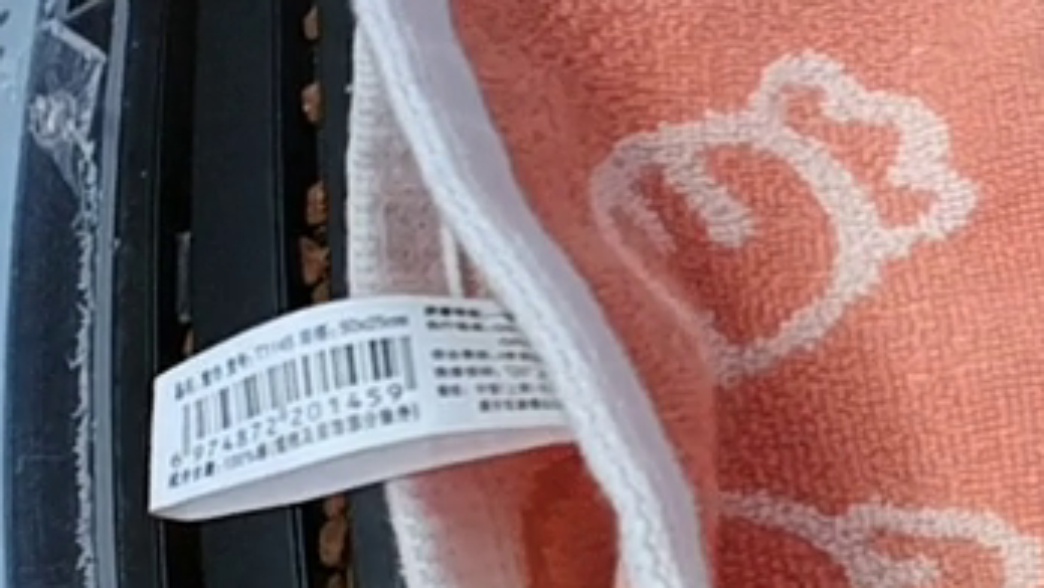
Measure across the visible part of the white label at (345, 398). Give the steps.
Physical size ~ 1.7 cm
Opposite edges: (324, 306), (365, 486)
Size in the image = sqrt((365 - 324)**2 + (486 - 306)**2) = 185 px
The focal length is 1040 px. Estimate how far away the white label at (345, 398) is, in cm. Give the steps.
Distance = focal length * physical size / size in the image = 1040 * 1.7 / 185 = 9.6 cm
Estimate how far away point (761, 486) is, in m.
0.119
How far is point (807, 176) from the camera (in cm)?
12.9
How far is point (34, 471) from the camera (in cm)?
17.7
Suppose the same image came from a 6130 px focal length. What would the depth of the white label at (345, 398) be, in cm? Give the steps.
Distance = focal length * physical size / size in the image = 6130 * 1.7 / 185 = 56.3 cm
